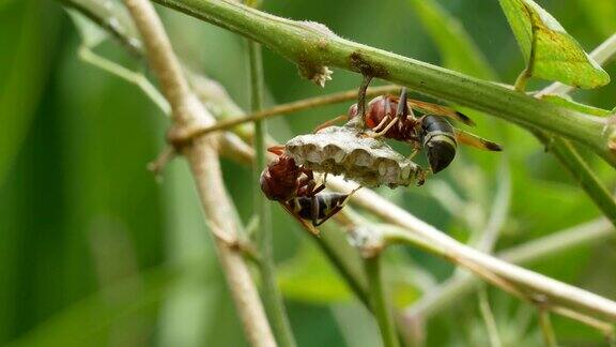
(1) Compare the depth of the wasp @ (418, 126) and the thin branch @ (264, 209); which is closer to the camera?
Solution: the wasp
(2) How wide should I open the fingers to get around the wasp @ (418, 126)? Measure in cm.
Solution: 1.0 cm
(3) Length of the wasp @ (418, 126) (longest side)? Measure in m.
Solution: 0.028 m
